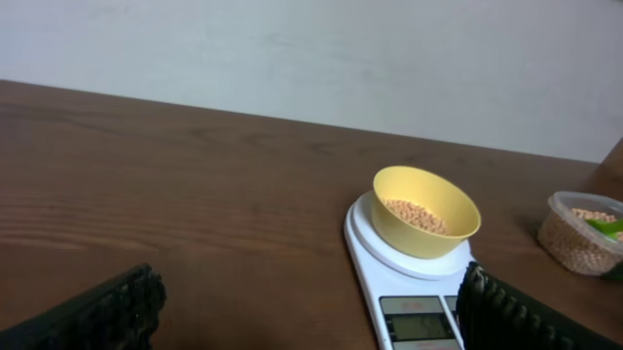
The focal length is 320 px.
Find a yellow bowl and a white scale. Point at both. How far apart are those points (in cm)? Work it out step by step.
Yellow bowl: at (403, 183), depth ≈ 39.4 cm
White scale: at (410, 285), depth ≈ 31.4 cm
Gap in the image plane ≈ 10.1 cm
Depth gap = 39.4 - 31.4 = 8.0 cm
Straight-line distance = sqrt(gap in the image plane^2 + depth gap^2) = sqrt(10.1^2 + 8.0^2) = 12.9 cm
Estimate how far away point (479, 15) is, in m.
0.582
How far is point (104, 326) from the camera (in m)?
0.071
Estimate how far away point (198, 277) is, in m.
0.290
